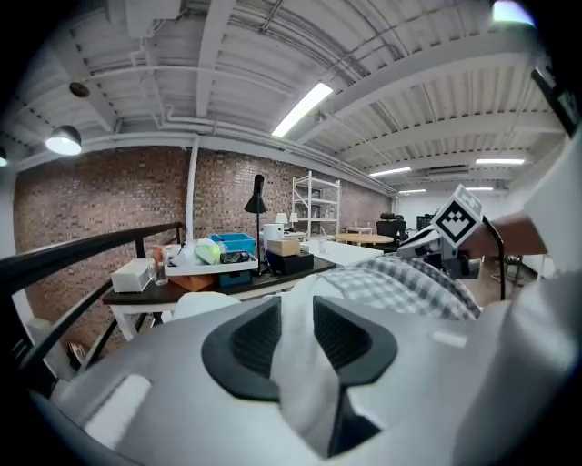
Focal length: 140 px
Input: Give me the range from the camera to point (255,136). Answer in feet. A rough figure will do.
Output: 7 feet
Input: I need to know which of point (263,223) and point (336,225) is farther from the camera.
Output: point (336,225)
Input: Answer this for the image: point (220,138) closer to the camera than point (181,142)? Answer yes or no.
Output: no
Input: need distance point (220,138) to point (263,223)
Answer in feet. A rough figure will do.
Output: 6 feet
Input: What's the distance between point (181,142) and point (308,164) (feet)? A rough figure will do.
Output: 10 feet
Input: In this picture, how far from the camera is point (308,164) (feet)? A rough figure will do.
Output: 11 feet
